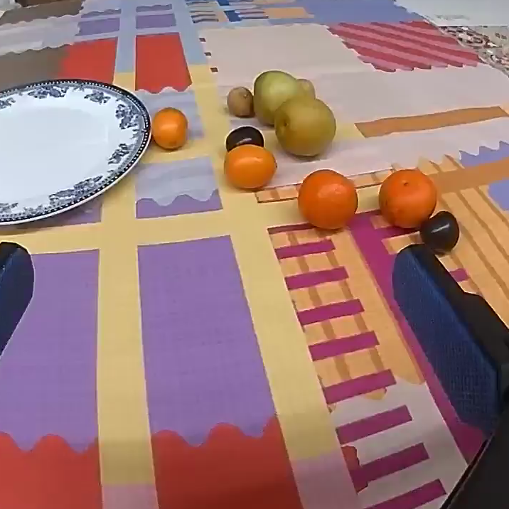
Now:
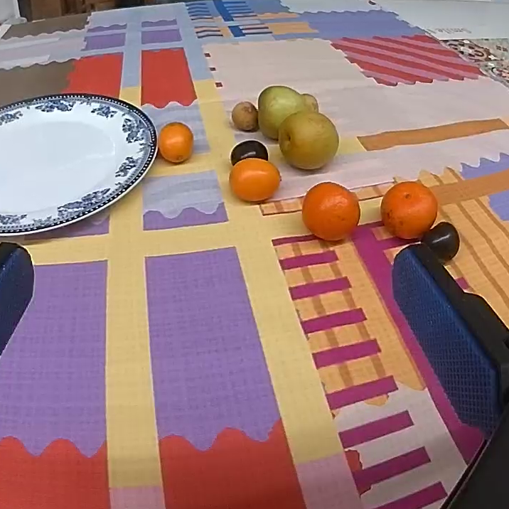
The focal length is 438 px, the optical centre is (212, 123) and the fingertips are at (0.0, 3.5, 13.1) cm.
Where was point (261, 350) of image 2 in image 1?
[256, 343]
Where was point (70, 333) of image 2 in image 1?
[60, 325]
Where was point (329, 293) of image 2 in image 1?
[326, 283]
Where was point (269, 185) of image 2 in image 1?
[264, 172]
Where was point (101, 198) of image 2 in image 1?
[93, 186]
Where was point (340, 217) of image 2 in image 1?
[337, 205]
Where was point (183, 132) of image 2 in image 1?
[178, 118]
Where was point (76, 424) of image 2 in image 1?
[66, 419]
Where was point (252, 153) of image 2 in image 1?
[247, 139]
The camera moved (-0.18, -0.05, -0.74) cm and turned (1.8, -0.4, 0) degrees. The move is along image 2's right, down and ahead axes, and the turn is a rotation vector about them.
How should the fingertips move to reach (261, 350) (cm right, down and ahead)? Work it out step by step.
Match in image 1: (256, 343)
Lens distortion: too large to triangulate
Depth by eye ≈ 21.3 cm
Right of the camera ≈ 2.6 cm
Down from the camera ≈ 12.3 cm
Offset = (right, down, depth) - fingertips = (2.6, 12.3, 21.3) - (0.0, 3.5, 13.1) = (2.6, 8.8, 8.2) cm
Between the fingers? no
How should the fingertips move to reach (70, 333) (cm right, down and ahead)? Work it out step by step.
Match in image 1: (60, 325)
Lens distortion: too large to triangulate
Depth by eye ≈ 22.1 cm
Right of the camera ≈ -8.2 cm
Down from the camera ≈ 12.1 cm
Offset = (right, down, depth) - fingertips = (-8.2, 12.1, 22.1) - (0.0, 3.5, 13.1) = (-8.2, 8.6, 9.0) cm
Between the fingers? no
